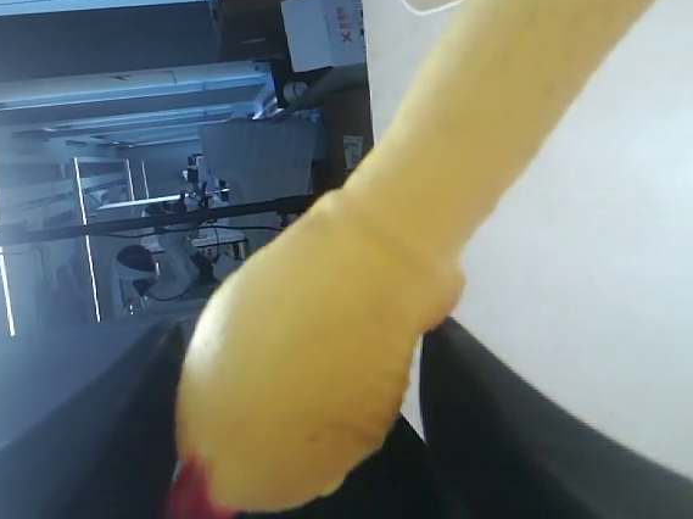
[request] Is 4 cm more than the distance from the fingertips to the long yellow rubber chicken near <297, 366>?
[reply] Yes
